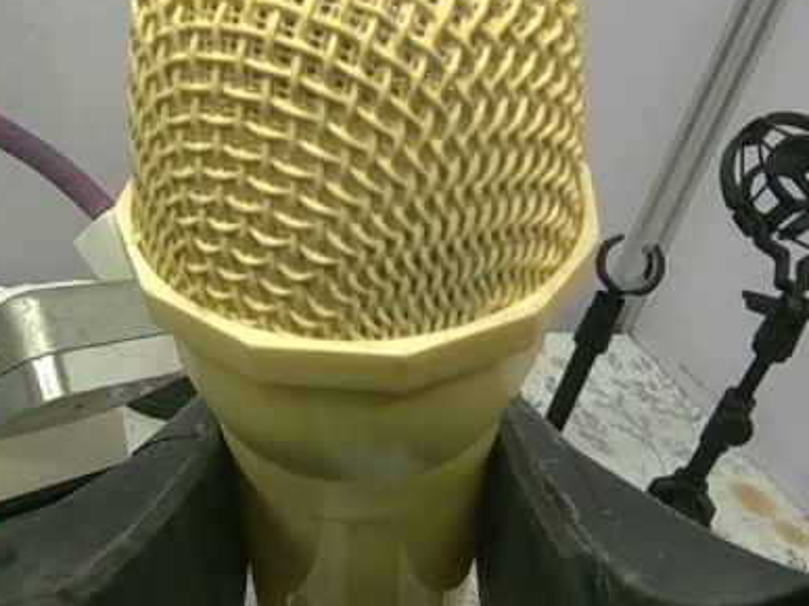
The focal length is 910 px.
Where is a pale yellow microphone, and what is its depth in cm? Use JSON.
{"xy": [360, 210], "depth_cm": 7.5}
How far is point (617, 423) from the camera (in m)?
0.780
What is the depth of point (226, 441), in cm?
11.3
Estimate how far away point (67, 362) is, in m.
0.173
